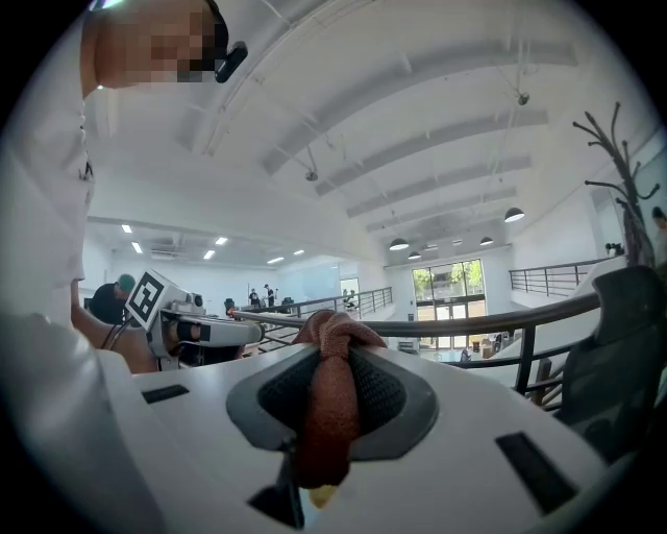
Is the point at (451, 299) further back in the scene than the point at (318, 153)? Return a boolean.
True

Depth-wise, which is further back, the point at (304, 201) or the point at (275, 188)?
point at (304, 201)

What's the z-distance of the point at (412, 292) from the camera in m? Round it. Digits only.
7.1

